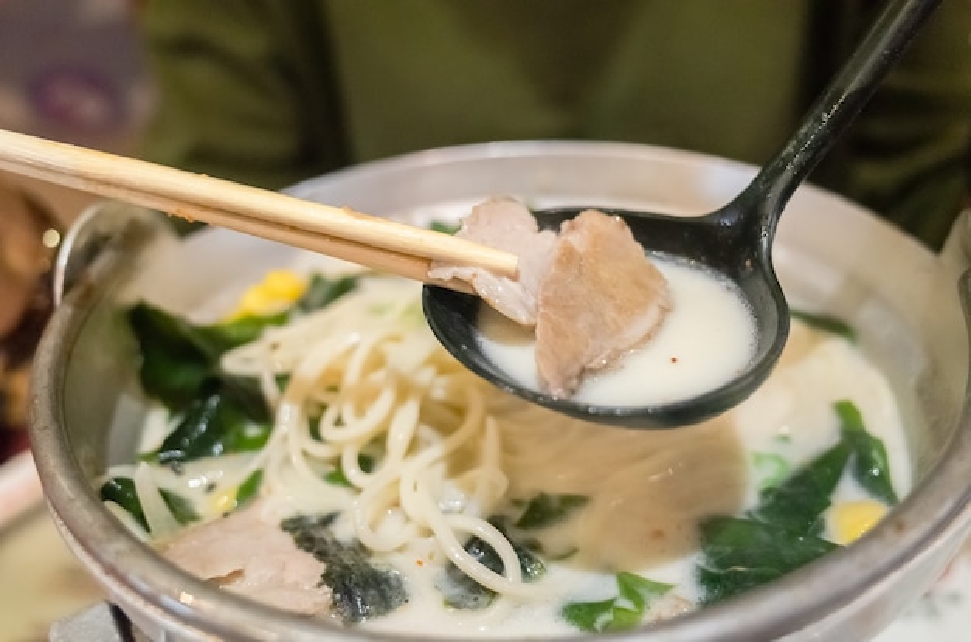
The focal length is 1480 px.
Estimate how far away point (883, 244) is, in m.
0.401
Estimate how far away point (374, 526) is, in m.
0.357
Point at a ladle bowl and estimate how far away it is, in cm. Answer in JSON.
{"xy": [672, 245], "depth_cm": 37.4}
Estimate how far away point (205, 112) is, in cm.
55.8
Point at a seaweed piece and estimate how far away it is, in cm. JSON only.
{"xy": [348, 571], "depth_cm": 33.9}
